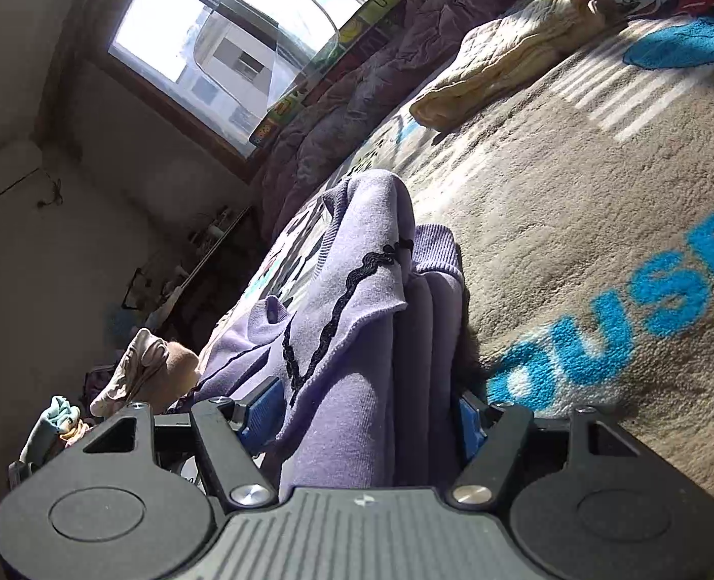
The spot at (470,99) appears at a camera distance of 0.371 meters.
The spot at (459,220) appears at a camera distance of 0.236 meters.
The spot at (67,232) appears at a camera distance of 1.756 meters.
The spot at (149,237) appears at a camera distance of 2.144 meters.
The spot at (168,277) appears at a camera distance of 2.002 meters.
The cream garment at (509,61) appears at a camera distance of 0.317 meters.
